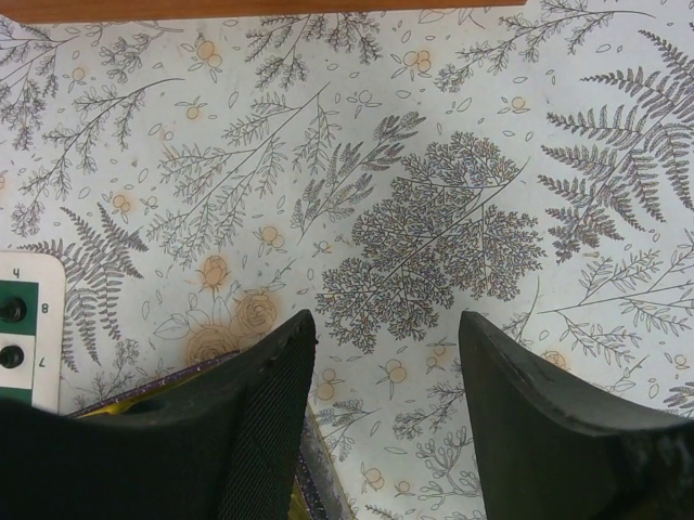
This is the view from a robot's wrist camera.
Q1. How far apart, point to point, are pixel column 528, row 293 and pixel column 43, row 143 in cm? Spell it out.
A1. Thirty-four centimetres.

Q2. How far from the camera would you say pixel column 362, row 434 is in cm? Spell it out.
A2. Twenty-nine centimetres.

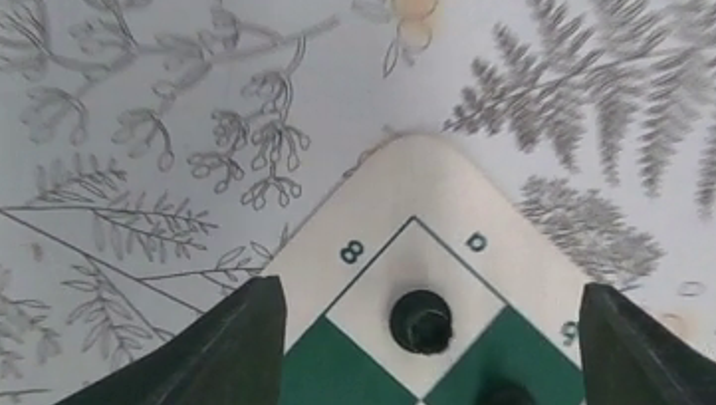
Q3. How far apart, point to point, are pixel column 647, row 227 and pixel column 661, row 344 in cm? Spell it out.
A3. Fifteen centimetres.

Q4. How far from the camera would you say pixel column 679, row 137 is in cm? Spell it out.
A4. Twenty-five centimetres.

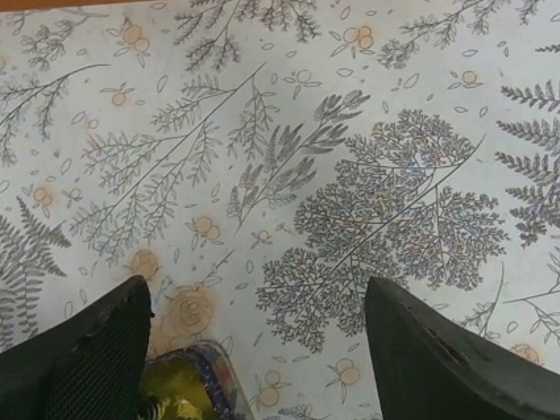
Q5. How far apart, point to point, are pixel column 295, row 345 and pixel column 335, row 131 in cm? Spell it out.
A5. Thirteen centimetres.

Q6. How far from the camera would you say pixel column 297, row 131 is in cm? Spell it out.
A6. Thirty-four centimetres.

